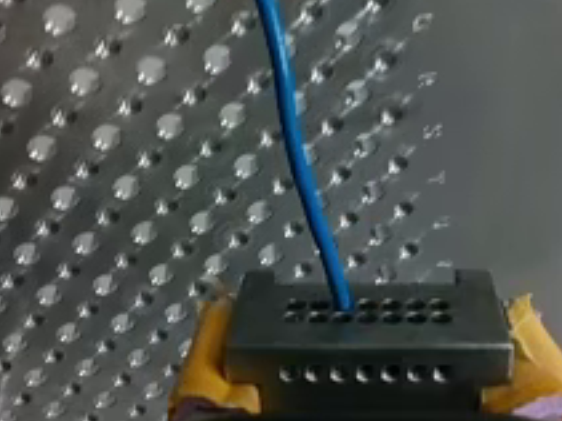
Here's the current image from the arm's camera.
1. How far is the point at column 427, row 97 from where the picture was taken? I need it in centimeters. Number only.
25.4
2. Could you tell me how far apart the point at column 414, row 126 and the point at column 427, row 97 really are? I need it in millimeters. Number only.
11
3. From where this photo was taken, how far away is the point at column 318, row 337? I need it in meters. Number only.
0.126
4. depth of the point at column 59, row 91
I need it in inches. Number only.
9.7
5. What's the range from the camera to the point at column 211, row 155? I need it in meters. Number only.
0.263
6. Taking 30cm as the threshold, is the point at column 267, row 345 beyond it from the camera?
No
